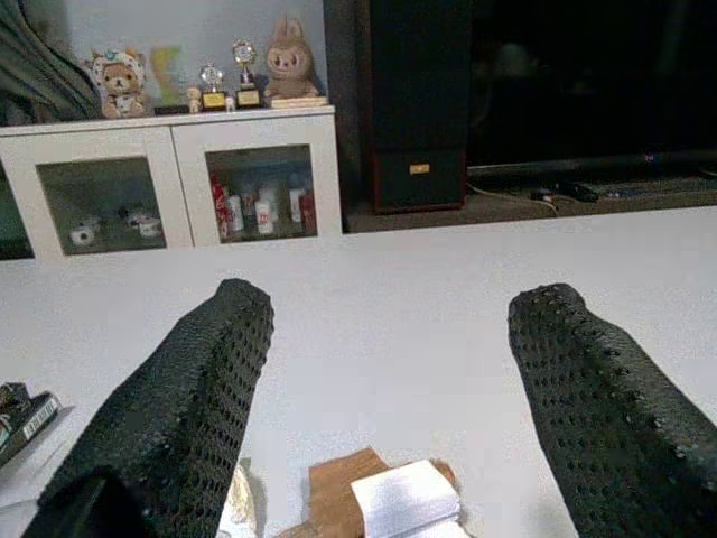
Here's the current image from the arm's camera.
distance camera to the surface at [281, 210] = 1164 mm
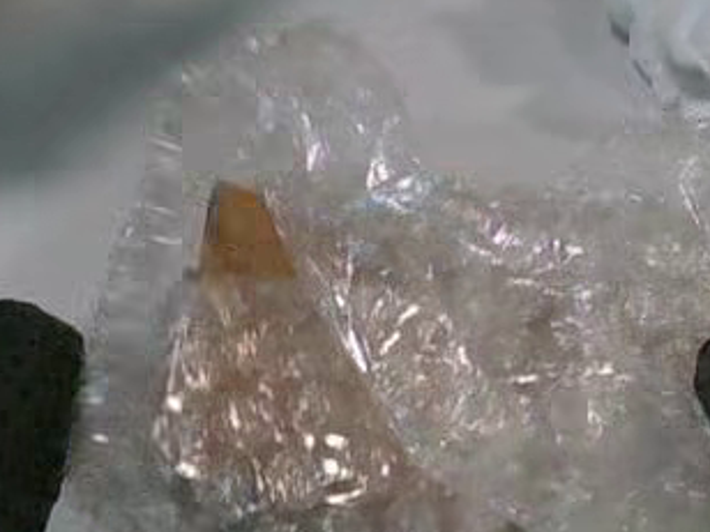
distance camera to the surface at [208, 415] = 92 mm
